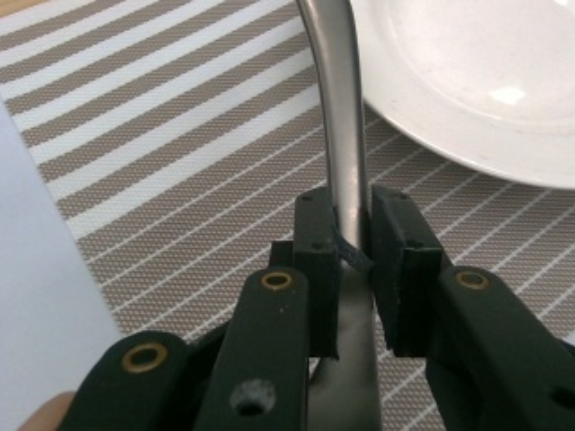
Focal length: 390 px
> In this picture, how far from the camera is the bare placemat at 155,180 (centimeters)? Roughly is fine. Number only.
19
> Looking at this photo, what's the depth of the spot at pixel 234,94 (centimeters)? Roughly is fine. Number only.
20
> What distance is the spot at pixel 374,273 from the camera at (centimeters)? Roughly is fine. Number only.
9
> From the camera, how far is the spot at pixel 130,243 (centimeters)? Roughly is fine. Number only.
18
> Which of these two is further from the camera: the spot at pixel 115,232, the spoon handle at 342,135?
spot at pixel 115,232
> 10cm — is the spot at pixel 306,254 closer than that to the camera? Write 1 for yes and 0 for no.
1
